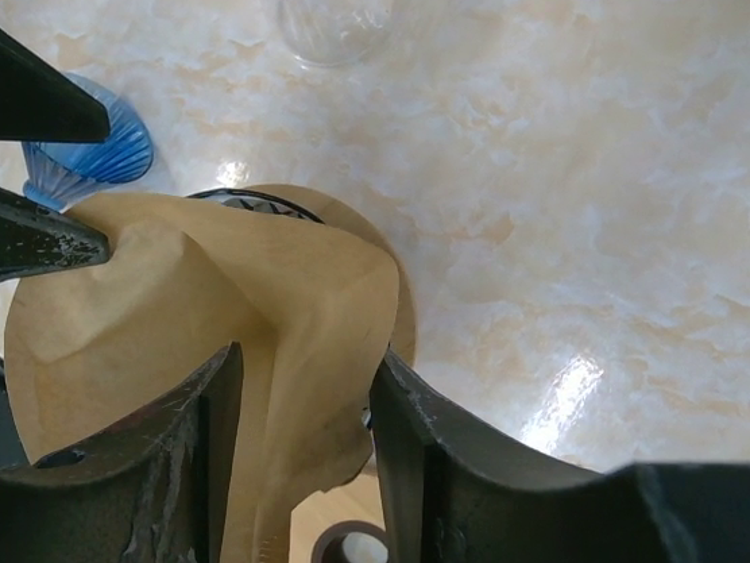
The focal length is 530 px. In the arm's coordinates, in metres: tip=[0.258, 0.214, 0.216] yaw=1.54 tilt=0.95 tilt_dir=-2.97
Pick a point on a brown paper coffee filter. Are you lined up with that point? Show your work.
Brown paper coffee filter: at (320, 323)
Going straight down, the gripper lands at: (389, 334)
Offset right in the image ≈ 0.014 m (measured parallel to the ground, though from here the point appears left of the landing spot)
Offset up in the image ≈ 0.010 m
Image right, in the arm's axes = (cos(yaw), sin(yaw)) = (cos(1.54), sin(1.54)) = (0.031, 1.000)
Image up, in the arm's axes = (-sin(yaw), cos(yaw)) = (-1.000, 0.031)
Move = offset right × image right + offset up × image up = 0.014 × (0.031, 1.000) + 0.010 × (-1.000, 0.031) = (-0.010, 0.014) m
New position = tip + move = (0.258, 0.214) + (-0.010, 0.014) = (0.248, 0.228) m
Length of the move = √((-0.010)² + 0.014²) = 0.017 m
Lined up (within 0.02 m)? 0.017 < 0.02, so yes
